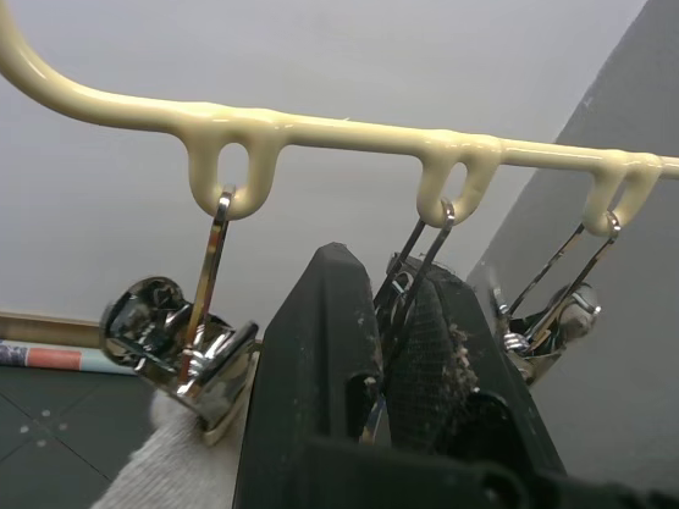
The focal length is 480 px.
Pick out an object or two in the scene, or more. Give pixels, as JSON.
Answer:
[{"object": "hanger clip", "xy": [434, 245]}]

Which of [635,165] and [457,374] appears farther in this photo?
[635,165]

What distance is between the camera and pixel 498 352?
0.072 metres

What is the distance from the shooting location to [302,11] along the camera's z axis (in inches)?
26.37

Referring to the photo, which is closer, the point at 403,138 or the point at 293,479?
the point at 293,479

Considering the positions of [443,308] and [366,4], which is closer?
[443,308]

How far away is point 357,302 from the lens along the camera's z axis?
0.075m

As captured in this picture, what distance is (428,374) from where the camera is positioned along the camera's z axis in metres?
0.072

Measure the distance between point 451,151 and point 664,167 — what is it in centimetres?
8.3

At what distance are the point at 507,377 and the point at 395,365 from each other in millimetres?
19

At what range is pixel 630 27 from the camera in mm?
797

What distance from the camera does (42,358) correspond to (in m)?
0.888

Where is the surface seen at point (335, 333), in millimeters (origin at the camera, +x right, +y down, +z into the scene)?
(-1, 11, 69)

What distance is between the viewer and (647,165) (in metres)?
0.136

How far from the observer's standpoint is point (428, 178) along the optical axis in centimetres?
11.1

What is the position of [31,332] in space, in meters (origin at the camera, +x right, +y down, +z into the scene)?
(-0.582, 0.147, 0.889)
